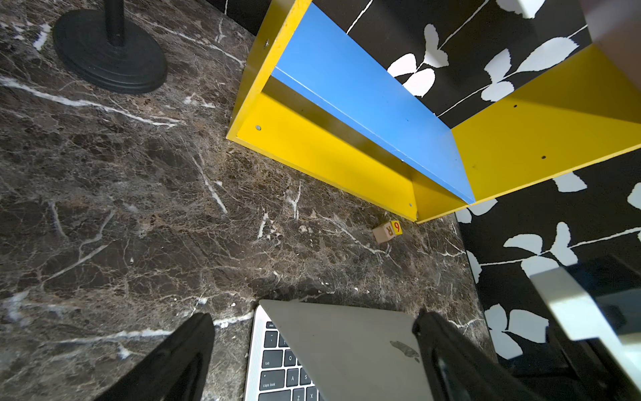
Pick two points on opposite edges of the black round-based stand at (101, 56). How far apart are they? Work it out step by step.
Actual span ≈ 10.2 cm
Opposite edges: (79, 75), (140, 27)
Span in the image = √((140 - 79)² + (75 - 27)²) = 78 px
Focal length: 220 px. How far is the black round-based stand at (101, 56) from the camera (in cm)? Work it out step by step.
Distance = focal length · actual span / span in the image = 220 · 10.2 / 78 = 28.8 cm
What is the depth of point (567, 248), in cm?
59.8
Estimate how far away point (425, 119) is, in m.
0.486
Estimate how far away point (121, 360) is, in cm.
19.8
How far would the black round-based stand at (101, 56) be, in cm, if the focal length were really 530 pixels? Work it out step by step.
Distance = focal length · actual span / span in the image = 530 · 10.2 / 78 = 69.3 cm
